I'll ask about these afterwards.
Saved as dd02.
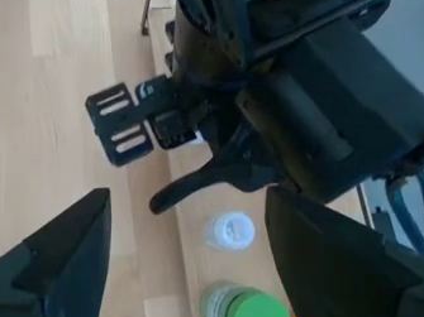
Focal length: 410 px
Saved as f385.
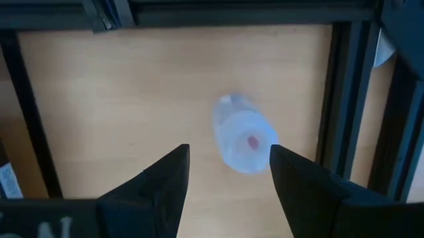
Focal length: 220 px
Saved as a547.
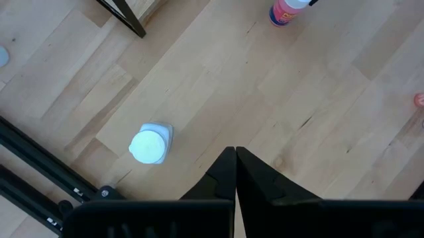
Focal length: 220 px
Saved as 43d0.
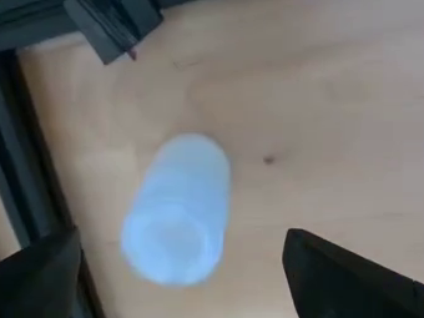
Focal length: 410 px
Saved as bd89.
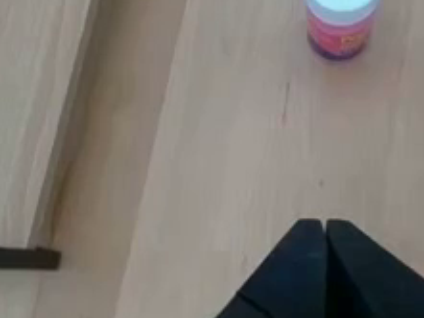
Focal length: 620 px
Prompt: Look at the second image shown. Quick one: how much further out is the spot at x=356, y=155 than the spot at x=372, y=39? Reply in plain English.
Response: The spot at x=356, y=155 is 5.2 cm farther back.

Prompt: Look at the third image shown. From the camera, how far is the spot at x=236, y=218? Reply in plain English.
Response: Around 34.7 cm.

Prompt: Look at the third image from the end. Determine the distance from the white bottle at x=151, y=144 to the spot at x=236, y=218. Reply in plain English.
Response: Roughly 19.7 cm.

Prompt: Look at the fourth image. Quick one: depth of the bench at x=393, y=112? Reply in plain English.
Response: Maybe 16.2 cm.

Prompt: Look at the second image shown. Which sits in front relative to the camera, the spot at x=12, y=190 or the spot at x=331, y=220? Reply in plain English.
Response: The closer one is the spot at x=331, y=220.

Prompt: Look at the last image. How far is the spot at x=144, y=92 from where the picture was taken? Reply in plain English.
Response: It's 39.4 cm away.

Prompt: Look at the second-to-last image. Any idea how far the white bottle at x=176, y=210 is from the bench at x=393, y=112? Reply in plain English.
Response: Around 9.4 cm, point to point.

